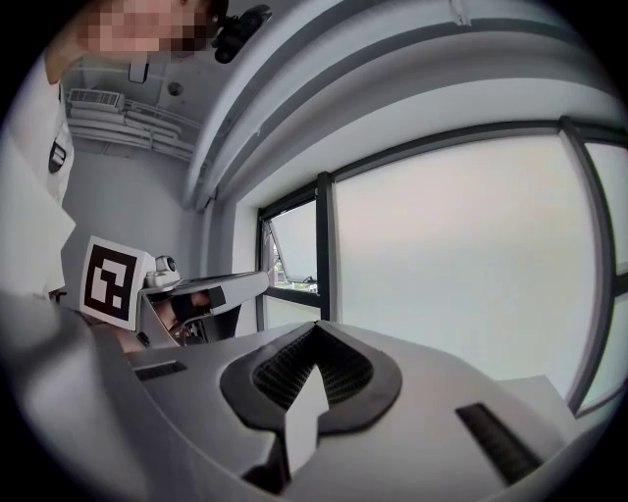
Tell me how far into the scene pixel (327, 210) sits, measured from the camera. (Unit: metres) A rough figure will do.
0.95
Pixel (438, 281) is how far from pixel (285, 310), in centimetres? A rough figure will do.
119
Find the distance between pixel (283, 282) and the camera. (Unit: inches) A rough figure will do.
66
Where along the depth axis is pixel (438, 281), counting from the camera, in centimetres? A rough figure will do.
58
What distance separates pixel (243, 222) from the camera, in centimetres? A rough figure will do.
145
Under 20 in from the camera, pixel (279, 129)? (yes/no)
No
